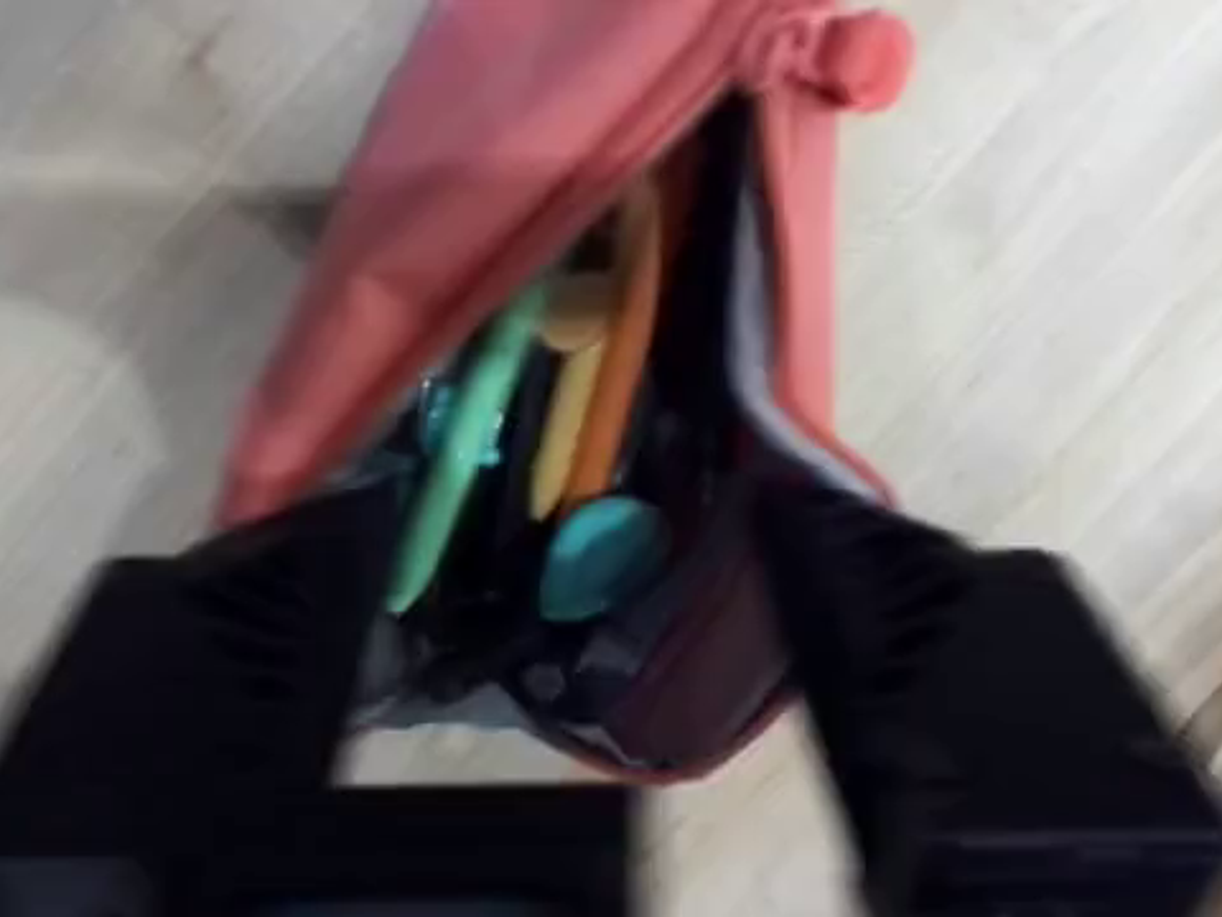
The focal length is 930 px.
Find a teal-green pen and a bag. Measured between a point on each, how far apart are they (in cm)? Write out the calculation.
Teal-green pen: pixel (495, 370), depth ≈ 21.7 cm
Bag: pixel (579, 105), depth ≈ 16.8 cm
Gap in the image plane ≈ 4.8 cm
Depth gap = 21.7 − 16.8 = 4.9 cm
Straight-line distance = √(gap in the image plane² + depth gap²) = √(4.8² + 4.9²) = 6.9 cm
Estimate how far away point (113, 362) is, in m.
0.23
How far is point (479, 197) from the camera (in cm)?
17.5
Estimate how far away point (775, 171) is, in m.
0.17
